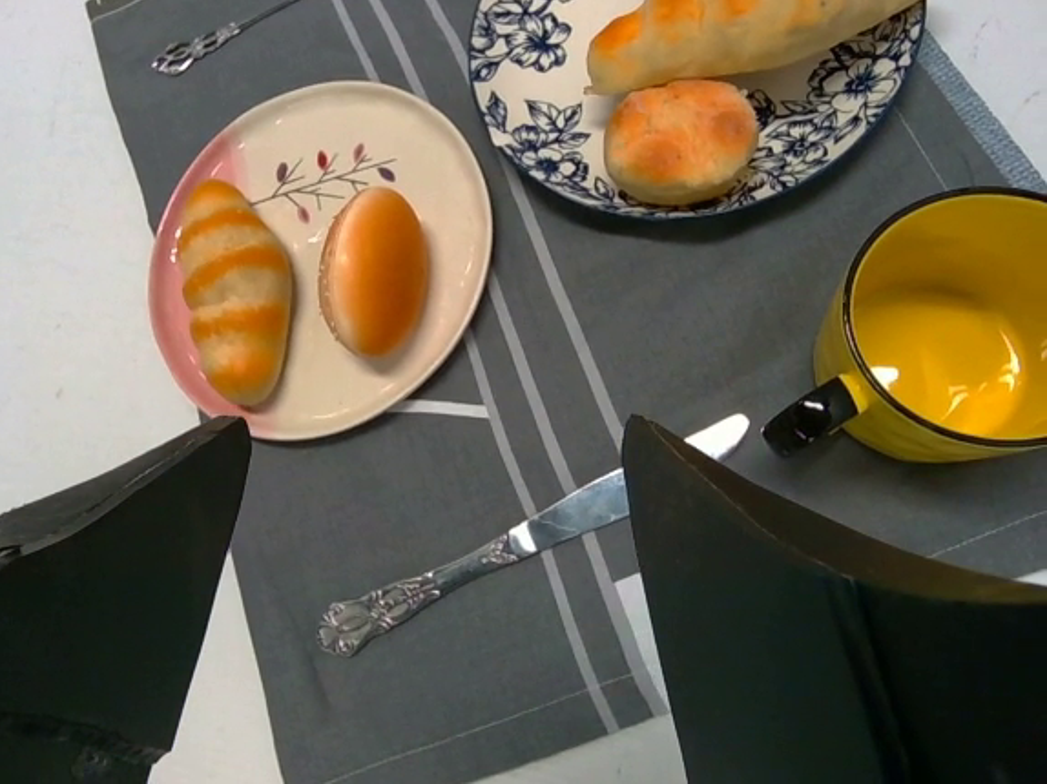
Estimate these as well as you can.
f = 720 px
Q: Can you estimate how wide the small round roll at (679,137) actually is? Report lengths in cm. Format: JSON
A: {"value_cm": 6.6}
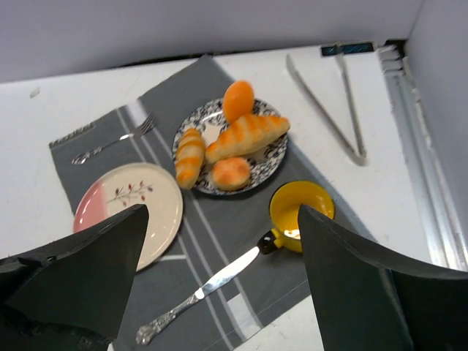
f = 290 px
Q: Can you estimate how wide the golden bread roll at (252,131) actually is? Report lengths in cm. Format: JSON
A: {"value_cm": 6.1}
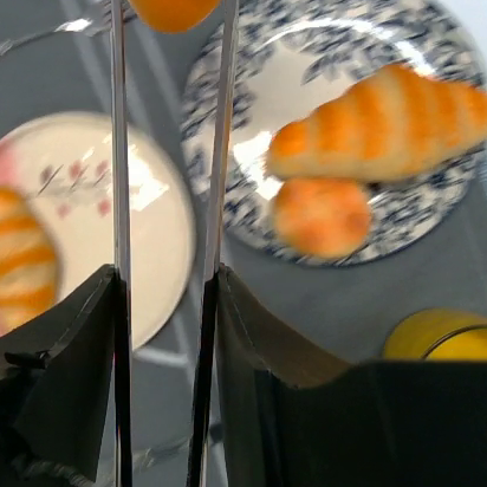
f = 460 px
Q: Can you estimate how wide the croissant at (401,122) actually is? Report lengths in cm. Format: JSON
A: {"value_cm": 6.9}
